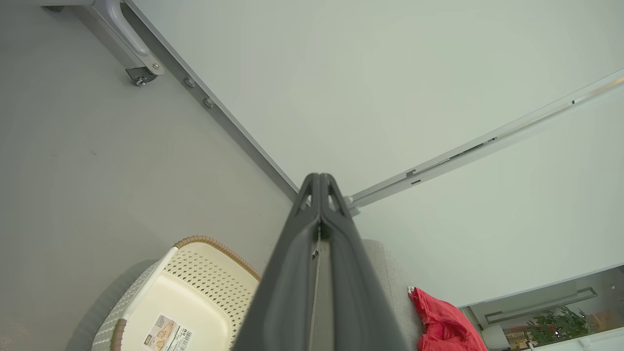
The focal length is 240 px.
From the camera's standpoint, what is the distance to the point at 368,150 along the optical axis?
0.831m

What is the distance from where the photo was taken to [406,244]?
1.075 m

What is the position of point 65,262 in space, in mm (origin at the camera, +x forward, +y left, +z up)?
(369, 407, -155)

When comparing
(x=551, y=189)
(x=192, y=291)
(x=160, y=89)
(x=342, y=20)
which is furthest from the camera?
(x=551, y=189)

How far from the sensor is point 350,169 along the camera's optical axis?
0.880 meters

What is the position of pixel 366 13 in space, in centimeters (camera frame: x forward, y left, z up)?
(60.3, -14.0, 39.9)

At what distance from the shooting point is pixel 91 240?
0.412 meters

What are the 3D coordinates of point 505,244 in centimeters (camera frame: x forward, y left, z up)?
(101.9, -85.0, -33.6)

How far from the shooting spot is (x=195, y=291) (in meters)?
0.505

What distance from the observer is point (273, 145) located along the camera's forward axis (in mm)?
851

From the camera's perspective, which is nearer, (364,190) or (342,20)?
(342,20)

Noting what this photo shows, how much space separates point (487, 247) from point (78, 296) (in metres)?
1.353

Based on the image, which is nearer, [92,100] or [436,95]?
[92,100]

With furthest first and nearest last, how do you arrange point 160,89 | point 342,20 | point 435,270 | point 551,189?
point 435,270
point 551,189
point 160,89
point 342,20

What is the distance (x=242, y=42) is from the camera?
2.200 feet

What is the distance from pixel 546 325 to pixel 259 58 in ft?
18.540

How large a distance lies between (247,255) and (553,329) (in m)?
5.341

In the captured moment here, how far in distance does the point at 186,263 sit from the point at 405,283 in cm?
55.0

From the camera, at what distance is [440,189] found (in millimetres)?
894

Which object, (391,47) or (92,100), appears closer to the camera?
(92,100)

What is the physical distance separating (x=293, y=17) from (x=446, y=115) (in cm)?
53.7

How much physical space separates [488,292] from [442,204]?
727mm

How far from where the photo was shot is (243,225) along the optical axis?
0.733 meters
